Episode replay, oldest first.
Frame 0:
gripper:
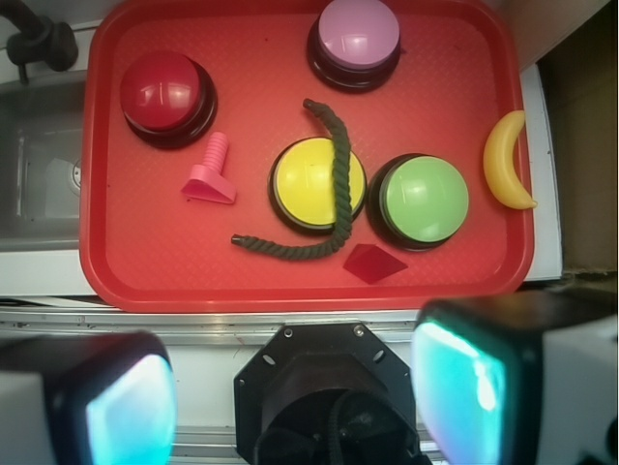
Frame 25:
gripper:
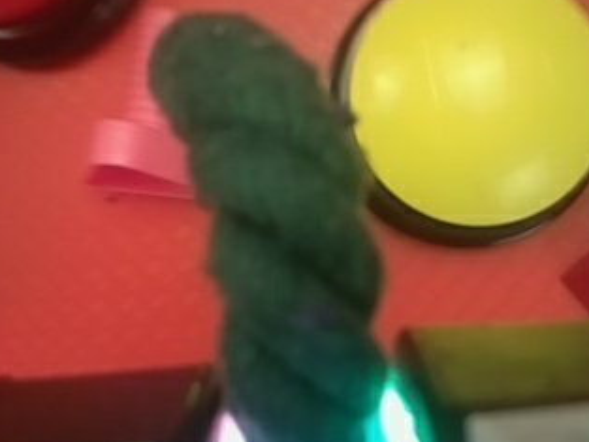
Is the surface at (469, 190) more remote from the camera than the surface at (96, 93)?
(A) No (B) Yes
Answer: A
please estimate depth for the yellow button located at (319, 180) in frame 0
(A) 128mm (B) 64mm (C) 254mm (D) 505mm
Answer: C
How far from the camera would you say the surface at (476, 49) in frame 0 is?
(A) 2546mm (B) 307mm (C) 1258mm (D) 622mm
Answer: B
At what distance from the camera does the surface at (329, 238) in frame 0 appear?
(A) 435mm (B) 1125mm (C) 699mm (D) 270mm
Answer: D
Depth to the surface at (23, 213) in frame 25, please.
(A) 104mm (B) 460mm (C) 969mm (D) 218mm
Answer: D
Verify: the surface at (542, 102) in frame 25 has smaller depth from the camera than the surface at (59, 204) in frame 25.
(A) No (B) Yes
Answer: B
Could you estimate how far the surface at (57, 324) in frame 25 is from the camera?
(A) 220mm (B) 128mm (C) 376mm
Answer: A
